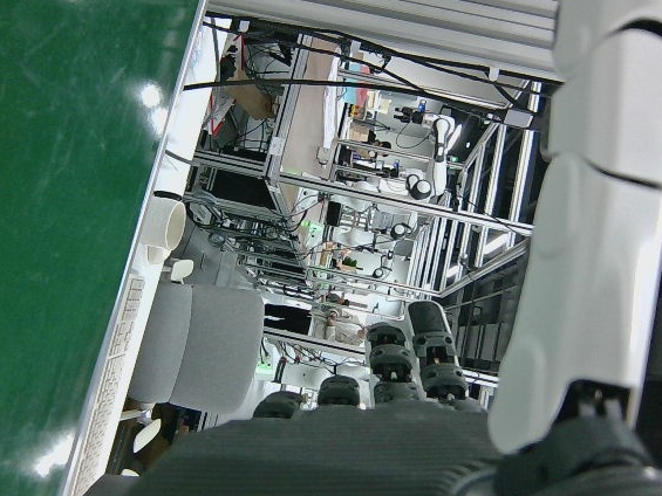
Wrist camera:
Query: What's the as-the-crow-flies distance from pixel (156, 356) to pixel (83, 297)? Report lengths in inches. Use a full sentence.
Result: In the real scene, pixel (156, 356) and pixel (83, 297) are separated by 62.0 in, point to point.
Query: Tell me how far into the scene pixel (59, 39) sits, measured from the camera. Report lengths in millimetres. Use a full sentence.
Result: Pixel (59, 39) appears at a camera distance of 197 mm.
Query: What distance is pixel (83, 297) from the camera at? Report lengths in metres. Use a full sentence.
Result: Pixel (83, 297) sits 0.260 m from the camera.
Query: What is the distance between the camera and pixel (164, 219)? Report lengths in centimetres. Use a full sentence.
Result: In this image, the depth of pixel (164, 219) is roughly 90.4 cm.
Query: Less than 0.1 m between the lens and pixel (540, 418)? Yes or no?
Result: Yes.
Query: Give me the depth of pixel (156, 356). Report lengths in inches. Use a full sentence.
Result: The camera sees pixel (156, 356) at a depth of 68.4 in.
